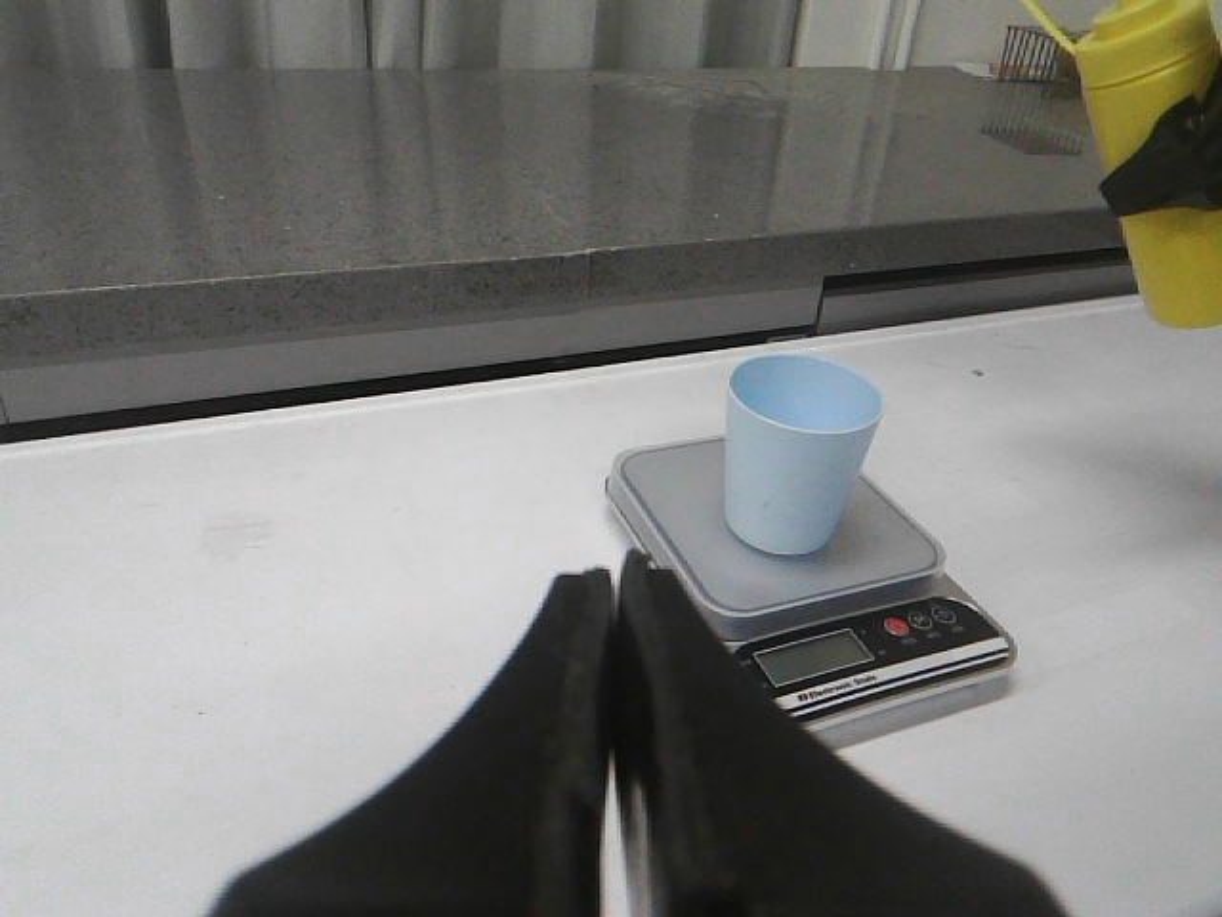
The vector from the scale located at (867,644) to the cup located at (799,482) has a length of 8.4 cm.
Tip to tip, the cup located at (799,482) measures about 10.1 cm.
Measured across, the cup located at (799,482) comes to 6.7 cm.
